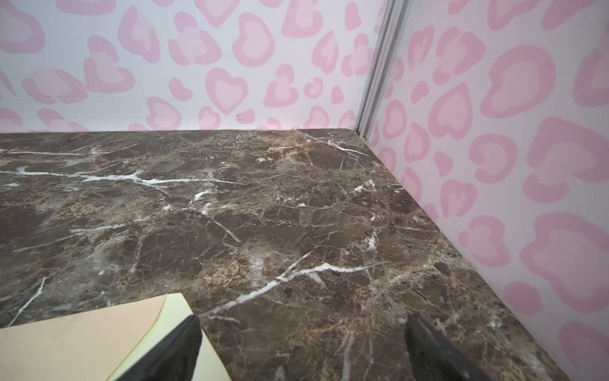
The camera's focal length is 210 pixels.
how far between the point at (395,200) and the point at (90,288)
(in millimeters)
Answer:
That's roughly 342 mm.
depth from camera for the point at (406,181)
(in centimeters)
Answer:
About 40.6 cm from the camera.
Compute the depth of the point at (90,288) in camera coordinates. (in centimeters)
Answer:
Somewhere near 17.8 cm.
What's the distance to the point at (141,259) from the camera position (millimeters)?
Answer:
Depth: 200 mm.
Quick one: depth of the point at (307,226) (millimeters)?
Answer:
The depth is 253 mm.
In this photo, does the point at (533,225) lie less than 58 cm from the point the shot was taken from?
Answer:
Yes
